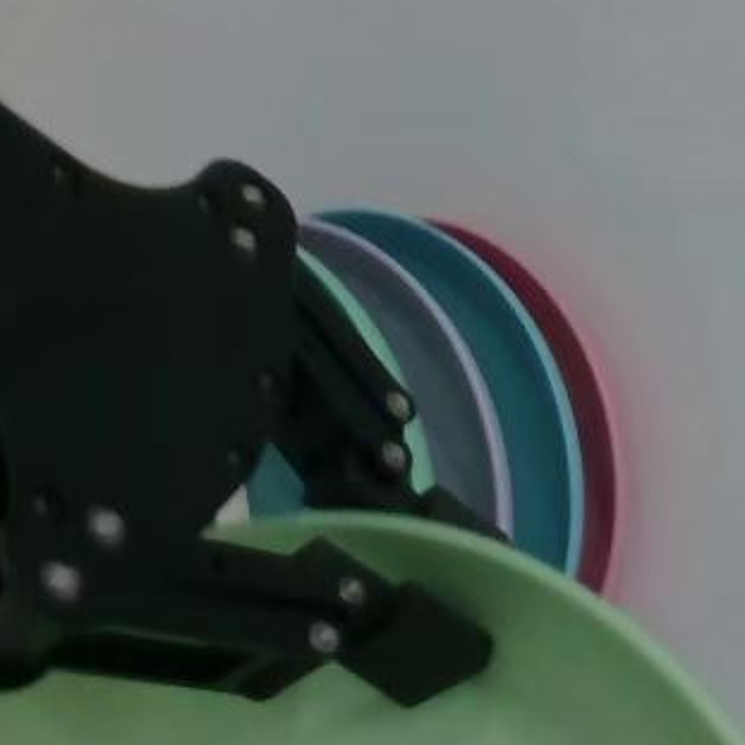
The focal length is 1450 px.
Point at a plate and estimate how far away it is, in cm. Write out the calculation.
Pixel: (446, 386)
Endpoints: (347, 230), (512, 519)
Size in the image = √((512 - 347)² + (519 - 230)²) = 333 px
Real size ≈ 10.7 cm
Depth = focal length × real size / size in the image = 1450 × 10.7 / 333 = 46.6 cm
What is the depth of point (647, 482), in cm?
48.2
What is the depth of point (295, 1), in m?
0.577
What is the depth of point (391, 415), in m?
0.262
